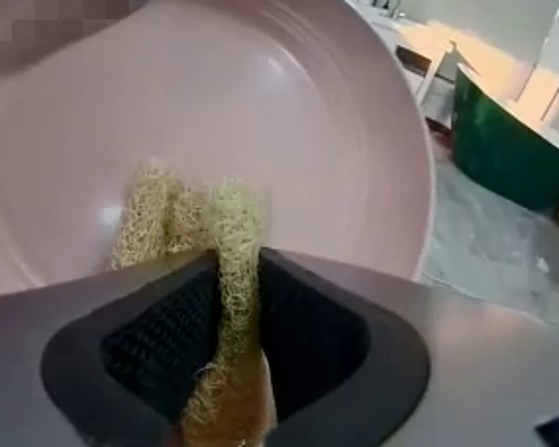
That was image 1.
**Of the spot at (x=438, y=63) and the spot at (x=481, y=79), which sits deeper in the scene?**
the spot at (x=481, y=79)

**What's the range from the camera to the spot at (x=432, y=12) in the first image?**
approximately 1.97 m

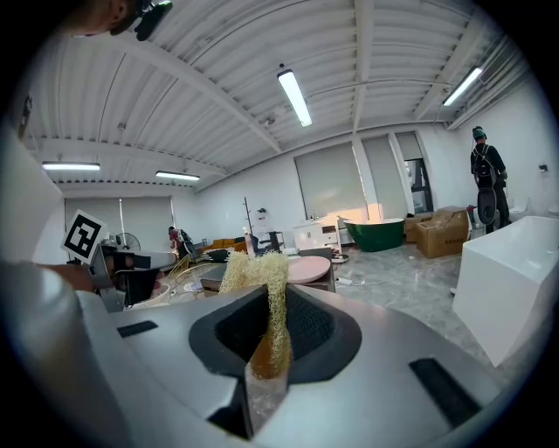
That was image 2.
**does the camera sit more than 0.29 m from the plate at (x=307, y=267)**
yes

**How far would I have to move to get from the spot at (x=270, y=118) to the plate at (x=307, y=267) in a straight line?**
approximately 2.12 m

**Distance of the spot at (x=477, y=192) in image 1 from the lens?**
approximately 1.95 m

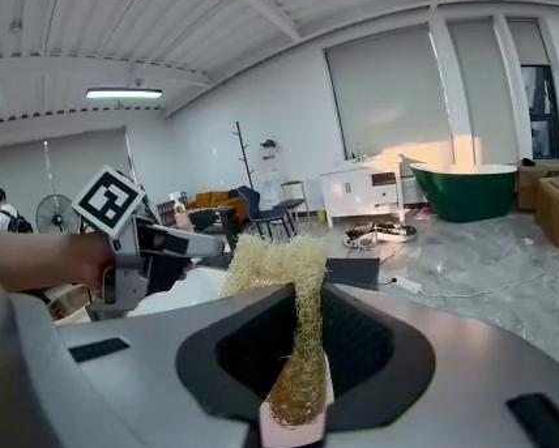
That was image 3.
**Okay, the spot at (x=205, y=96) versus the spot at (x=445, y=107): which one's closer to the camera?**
the spot at (x=445, y=107)

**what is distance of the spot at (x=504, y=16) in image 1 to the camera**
approximately 1.74 m

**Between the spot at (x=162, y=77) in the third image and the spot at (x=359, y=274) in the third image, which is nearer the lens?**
the spot at (x=359, y=274) in the third image

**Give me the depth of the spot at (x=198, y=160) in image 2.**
approximately 2.91 m

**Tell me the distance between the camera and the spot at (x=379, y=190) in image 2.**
approximately 2.66 m

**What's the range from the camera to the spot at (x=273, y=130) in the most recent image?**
approximately 2.96 m

